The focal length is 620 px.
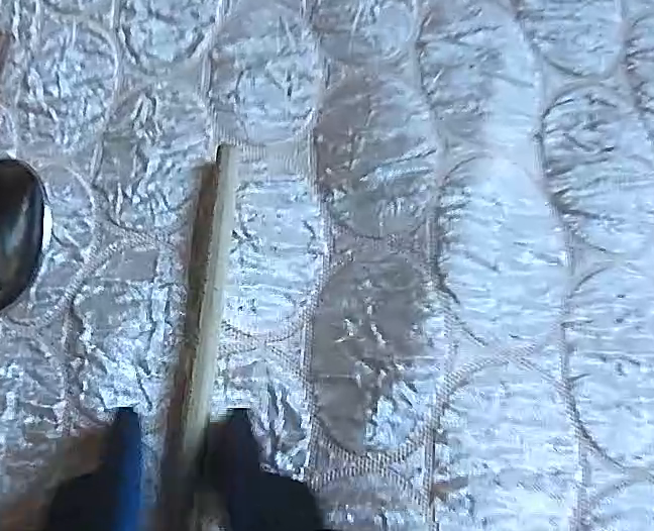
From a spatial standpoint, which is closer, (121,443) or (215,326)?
(121,443)

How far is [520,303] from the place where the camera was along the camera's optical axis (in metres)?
0.132

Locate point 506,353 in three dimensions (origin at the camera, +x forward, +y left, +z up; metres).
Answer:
(0.128, -0.039, -0.018)

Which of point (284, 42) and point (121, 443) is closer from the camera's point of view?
point (121, 443)

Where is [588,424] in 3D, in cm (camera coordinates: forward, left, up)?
(12.0, -5.7, -3.2)

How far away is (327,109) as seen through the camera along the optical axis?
154 mm

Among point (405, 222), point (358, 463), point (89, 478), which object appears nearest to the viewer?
point (89, 478)

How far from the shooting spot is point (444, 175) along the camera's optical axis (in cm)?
14.4

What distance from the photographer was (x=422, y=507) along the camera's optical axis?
4.52 inches

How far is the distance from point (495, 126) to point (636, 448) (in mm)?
81

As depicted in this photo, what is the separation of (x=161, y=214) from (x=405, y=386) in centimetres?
7.0

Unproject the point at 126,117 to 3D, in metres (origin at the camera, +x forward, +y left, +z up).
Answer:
(0.157, 0.052, 0.040)

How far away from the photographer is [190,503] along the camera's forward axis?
11.9 centimetres

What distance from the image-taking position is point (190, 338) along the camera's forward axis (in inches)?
5.26

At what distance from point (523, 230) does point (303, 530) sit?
0.083 meters

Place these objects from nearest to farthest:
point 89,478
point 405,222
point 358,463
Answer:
point 89,478 → point 358,463 → point 405,222

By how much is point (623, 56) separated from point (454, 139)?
0.057 meters

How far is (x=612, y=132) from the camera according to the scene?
0.475 feet

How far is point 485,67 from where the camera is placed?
5.96 inches

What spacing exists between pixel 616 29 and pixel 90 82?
0.148m

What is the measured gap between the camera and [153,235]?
144 millimetres

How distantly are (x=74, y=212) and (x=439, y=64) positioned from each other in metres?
0.101
